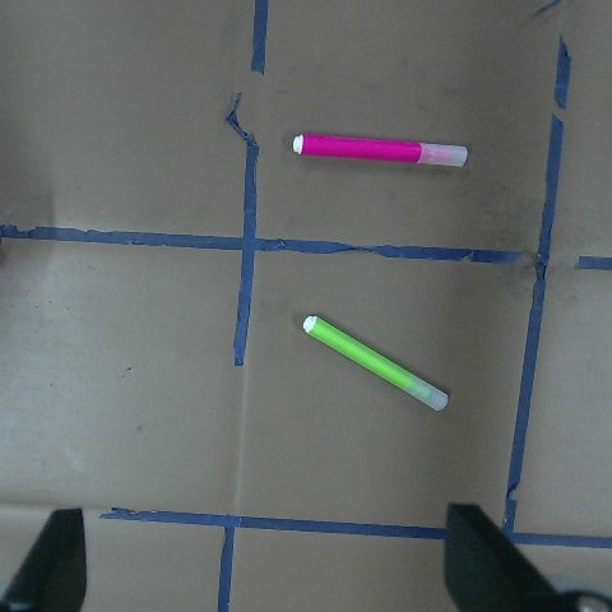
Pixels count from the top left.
left or right of the jaws: the pink pen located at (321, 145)
Answer:
Right
Teleop check — nudging the hand 60 cm forward, would it still be short of the pink pen? Answer yes or no.
Answer:
No
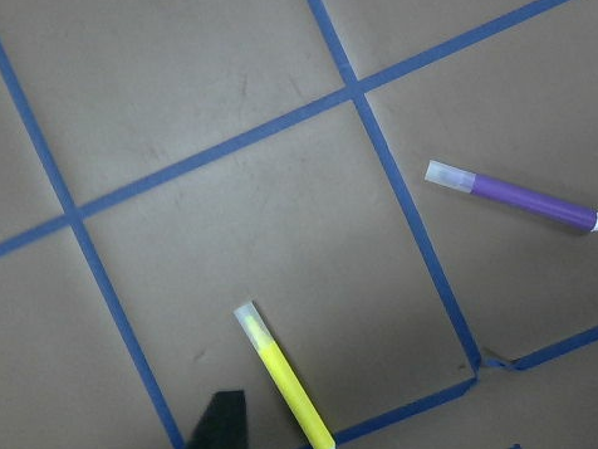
left or right of the jaws: the purple pen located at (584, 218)
Answer:
Right
Teleop check — nudging the hand 10 cm forward, would it still be short of the purple pen? Answer yes or no.
Answer:
Yes
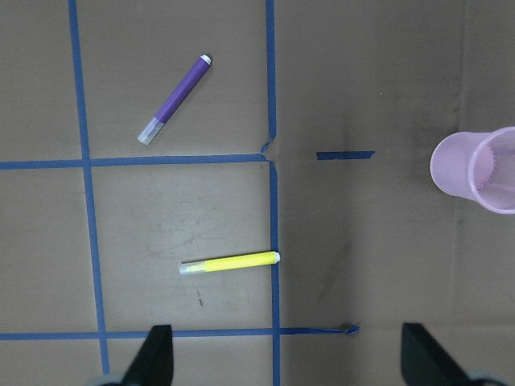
left or right of the jaws: the purple pen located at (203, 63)
Answer:
Left
Teleop check — nudging the hand 50 cm forward, would it still be short of the purple pen? Answer yes or no.
Answer:
No
